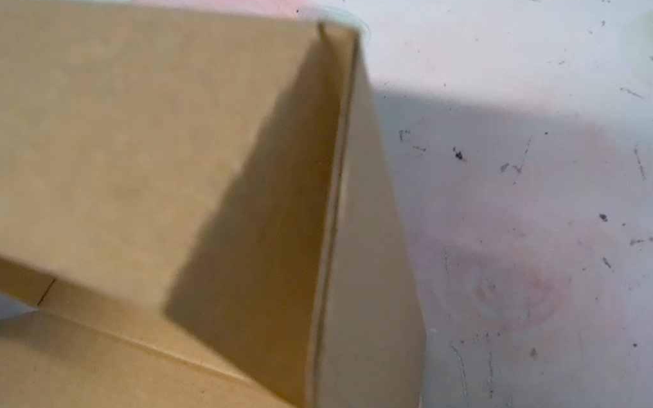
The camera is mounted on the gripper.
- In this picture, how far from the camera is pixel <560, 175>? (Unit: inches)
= 8.0
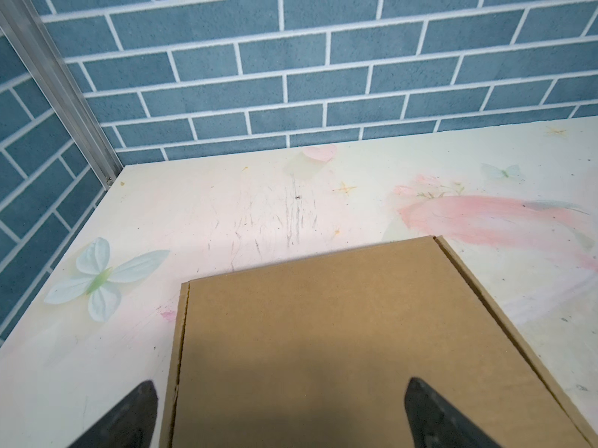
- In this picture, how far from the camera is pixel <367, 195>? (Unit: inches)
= 12.6
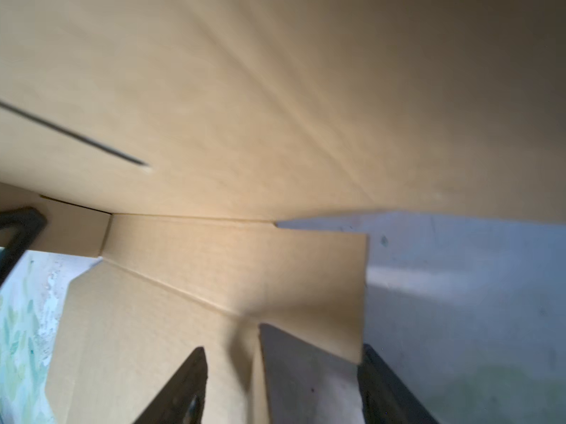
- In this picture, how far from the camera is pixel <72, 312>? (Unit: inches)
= 9.5
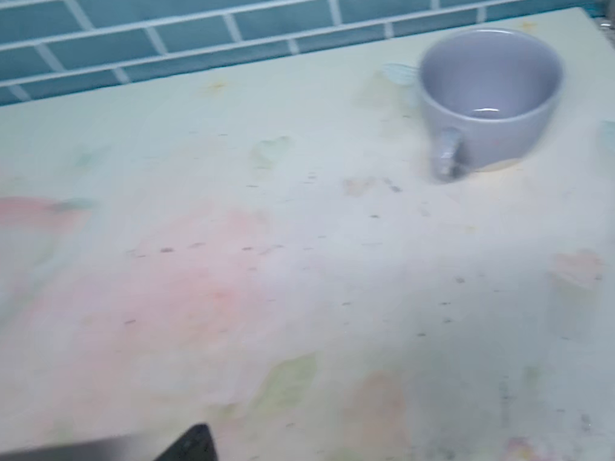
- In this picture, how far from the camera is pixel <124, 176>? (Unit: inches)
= 18.1
